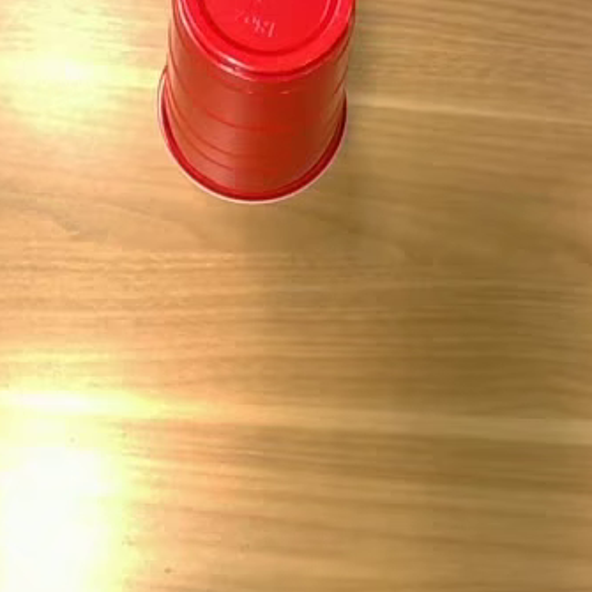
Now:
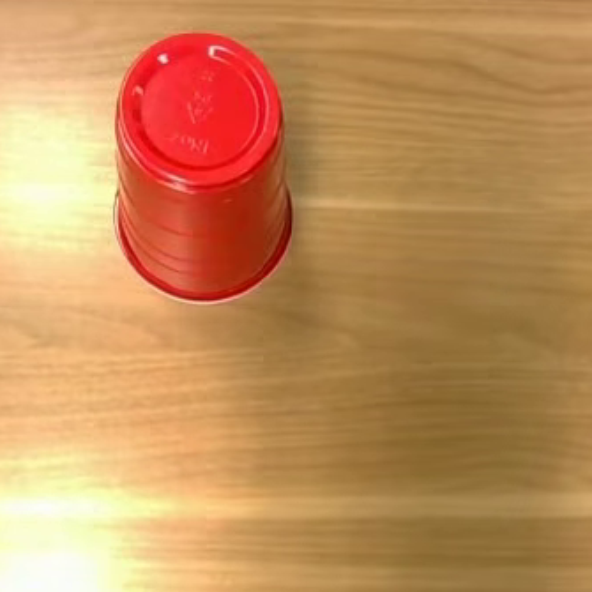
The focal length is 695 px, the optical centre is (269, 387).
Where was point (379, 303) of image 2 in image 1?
[429, 213]
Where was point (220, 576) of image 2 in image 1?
[248, 482]
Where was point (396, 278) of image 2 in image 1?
[450, 188]
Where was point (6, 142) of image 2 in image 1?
[44, 13]
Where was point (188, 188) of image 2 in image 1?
[246, 74]
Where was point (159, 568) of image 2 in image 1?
[189, 470]
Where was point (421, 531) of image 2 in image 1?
[452, 450]
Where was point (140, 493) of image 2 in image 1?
[173, 395]
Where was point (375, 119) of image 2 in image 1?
[442, 11]
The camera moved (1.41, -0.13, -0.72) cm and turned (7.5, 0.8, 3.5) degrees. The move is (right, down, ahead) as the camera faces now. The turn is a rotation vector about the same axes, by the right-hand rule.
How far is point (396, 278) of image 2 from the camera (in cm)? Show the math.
Match in image 1: (450, 188)
Lens distortion: small
With the camera's turn undone = (450, 188) rotated by (-7.5, -0.8, -3.5) degrees = (425, 274)
Shift in x = 425 - 396 = 29 px
Pixels from centre = 425 - 269 = 156 px
Depth = (focal length * move right - pixels from centre * move ahead) / shift = (695 * 1.41 - 156 * (-0.72)) / 29 = (979.95 - (-112.32)) / 29 = 1092.27 / 29 = 37.7 cm
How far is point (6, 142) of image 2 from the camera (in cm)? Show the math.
Match in image 1: (44, 13)
Lens distortion: small
With the camera's turn undone = (44, 13) rotated by (-7.5, -0.8, -3.5) degrees = (28, 135)
Shift in x = 28 - 6 = 22 px
Pixels from centre = 28 - 269 = -241 px
Depth = (focal length * move right - pixels from centre * move ahead) / shift = (695 * 1.41 - (-241) * (-0.72)) / 22 = (979.95 - 173.52) / 22 = 806.43 / 22 = 36.7 cm
